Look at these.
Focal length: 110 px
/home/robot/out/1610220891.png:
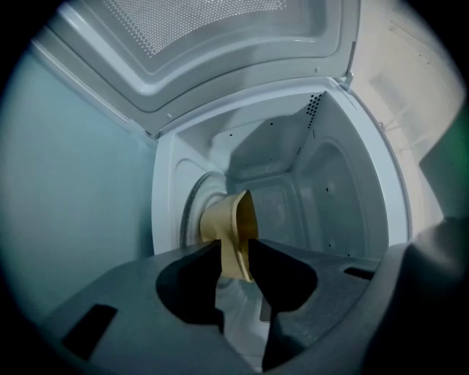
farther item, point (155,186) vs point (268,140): point (268,140)
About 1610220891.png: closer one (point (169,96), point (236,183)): point (169,96)
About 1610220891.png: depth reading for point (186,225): 10.5 cm
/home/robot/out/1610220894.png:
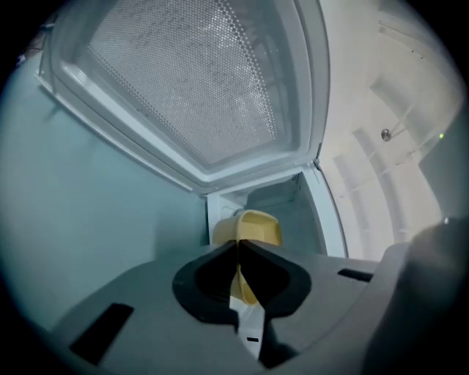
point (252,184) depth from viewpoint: 21.2 cm
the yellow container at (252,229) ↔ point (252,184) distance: 8.4 cm
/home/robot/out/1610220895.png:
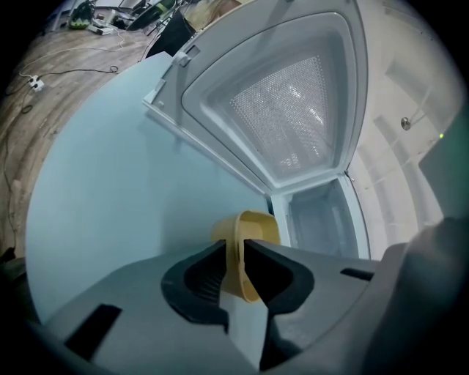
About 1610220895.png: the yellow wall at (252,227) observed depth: 19.6 cm
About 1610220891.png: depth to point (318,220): 20.8 cm
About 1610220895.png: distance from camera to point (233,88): 9.4 cm
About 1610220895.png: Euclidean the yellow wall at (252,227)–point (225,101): 20.1 cm
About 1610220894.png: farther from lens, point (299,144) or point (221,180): point (221,180)
